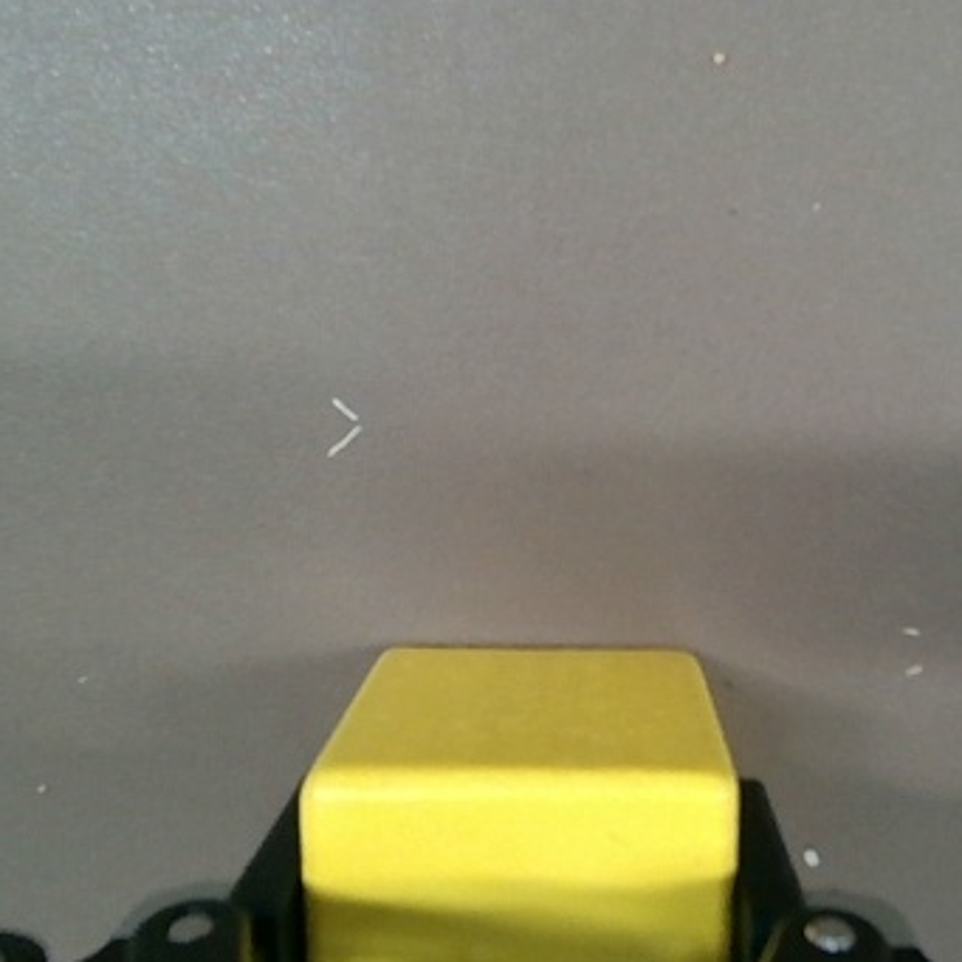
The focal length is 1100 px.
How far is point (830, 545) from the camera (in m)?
0.17
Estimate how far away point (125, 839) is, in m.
0.18
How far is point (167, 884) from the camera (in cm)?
18.0
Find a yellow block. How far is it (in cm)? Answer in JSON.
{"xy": [523, 811], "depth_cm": 12.8}
